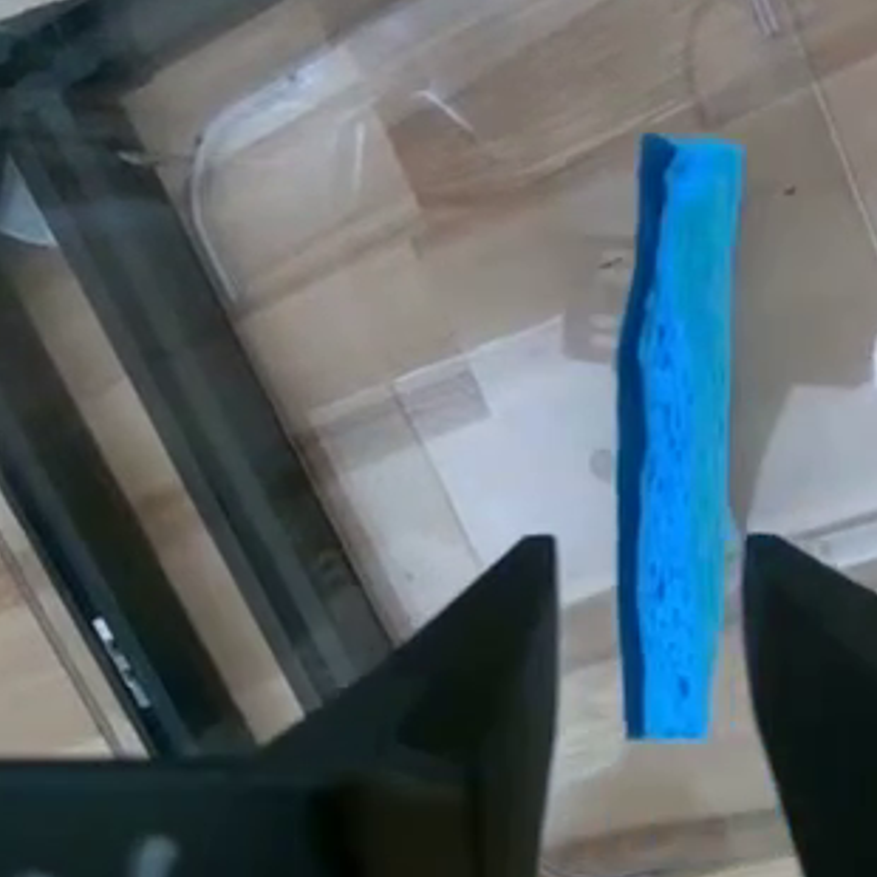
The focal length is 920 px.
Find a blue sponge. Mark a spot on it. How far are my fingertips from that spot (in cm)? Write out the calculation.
Where the fingertips would meet: pixel (658, 584), depth ≈ 11.0 cm
Blue sponge: pixel (674, 321), depth ≈ 14.3 cm
Ahead = object depth − fingertip depth = 14.3 − 11.0 = 3.3 cm
Right of the fingertips ≈ 0.6 cm
Down from the fingertips ≈ -3.5 cm
Total distance = √(ahead² + right² + down²) = √(3.3² + 0.6² + (-3.5)²) = 4.8 cm
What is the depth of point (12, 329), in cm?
22.5
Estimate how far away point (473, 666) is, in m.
0.07
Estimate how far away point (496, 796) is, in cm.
6.6
